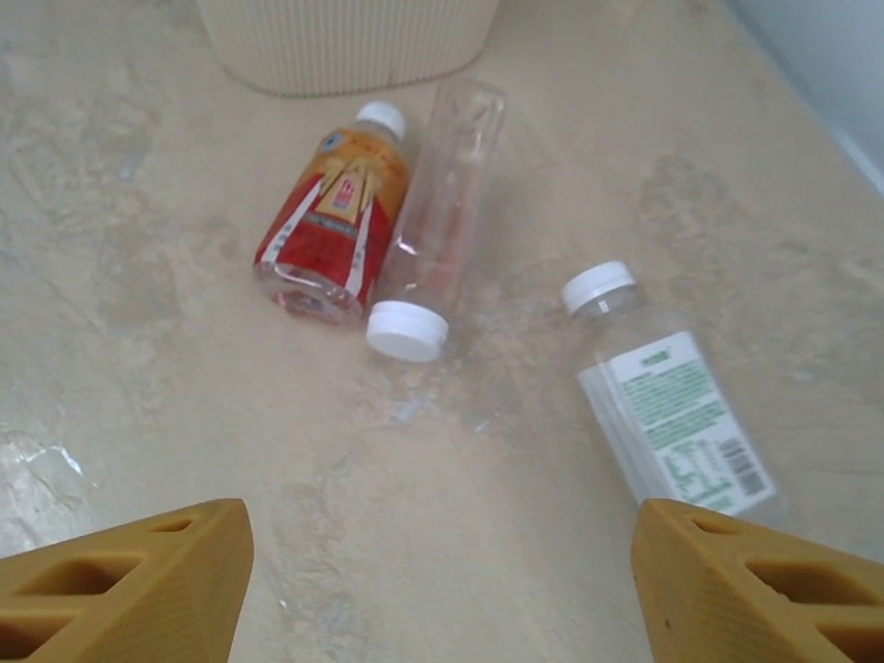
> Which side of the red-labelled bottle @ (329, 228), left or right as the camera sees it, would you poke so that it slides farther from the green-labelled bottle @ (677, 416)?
right
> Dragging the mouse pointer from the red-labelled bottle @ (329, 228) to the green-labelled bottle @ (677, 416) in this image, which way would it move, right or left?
right
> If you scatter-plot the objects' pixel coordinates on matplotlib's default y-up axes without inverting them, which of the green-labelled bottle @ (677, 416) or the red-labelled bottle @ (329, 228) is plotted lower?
the red-labelled bottle
